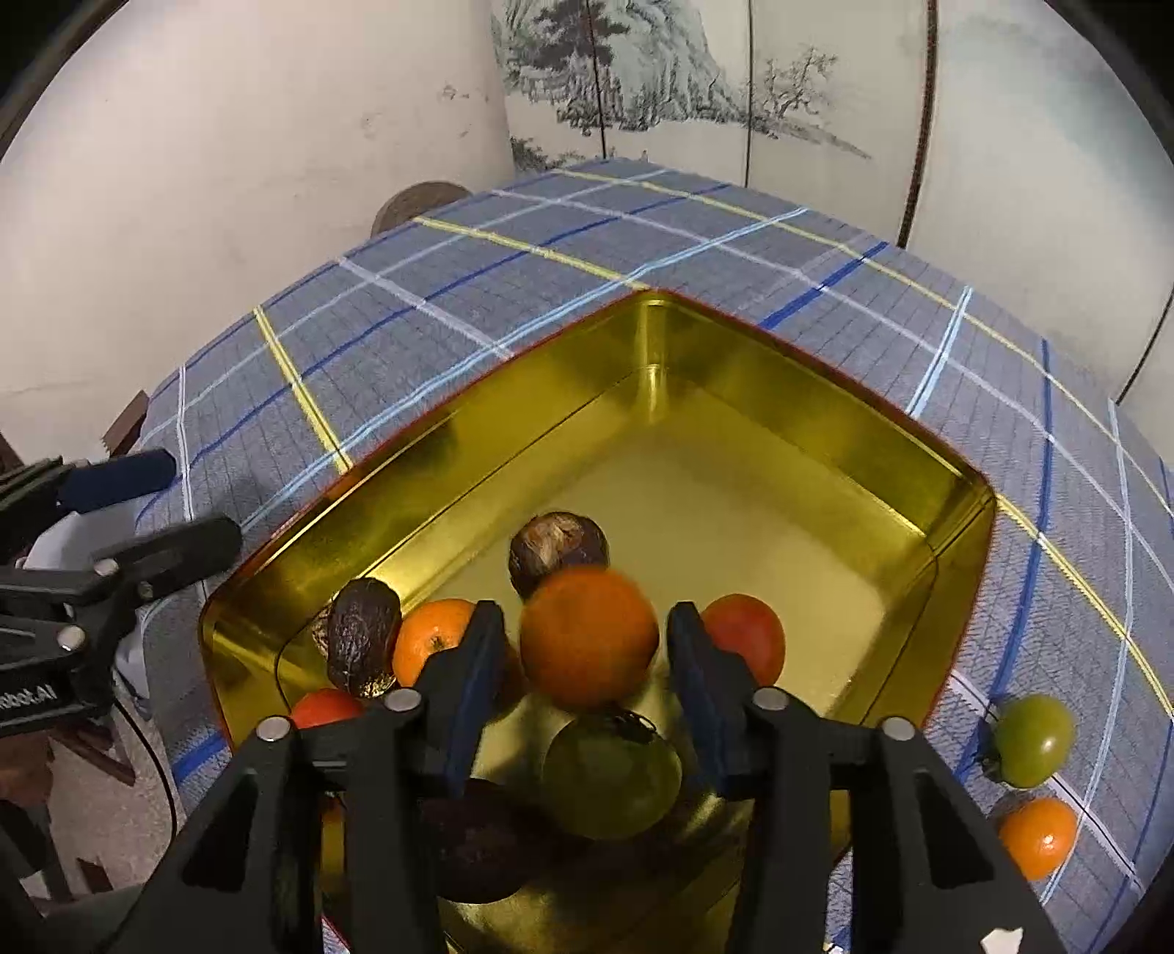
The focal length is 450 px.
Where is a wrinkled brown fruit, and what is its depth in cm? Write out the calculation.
Position in the image: (556, 547)
Edges: (508, 567), (600, 529)
Span in pixels = √((600 − 508)² + (567 − 529)²) = 100 px
Actual span ≈ 3.4 cm
Depth = focal length × actual span / span in pixels = 450 × 3.4 / 100 = 15.3 cm
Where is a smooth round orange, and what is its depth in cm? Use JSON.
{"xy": [589, 635], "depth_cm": 10.7}
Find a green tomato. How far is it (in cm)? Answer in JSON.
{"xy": [611, 778], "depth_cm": 9.5}
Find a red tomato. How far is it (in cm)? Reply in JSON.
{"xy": [746, 635], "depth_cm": 11.8}
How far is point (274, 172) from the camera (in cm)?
89.7
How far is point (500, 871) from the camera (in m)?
0.088
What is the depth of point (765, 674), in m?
0.115
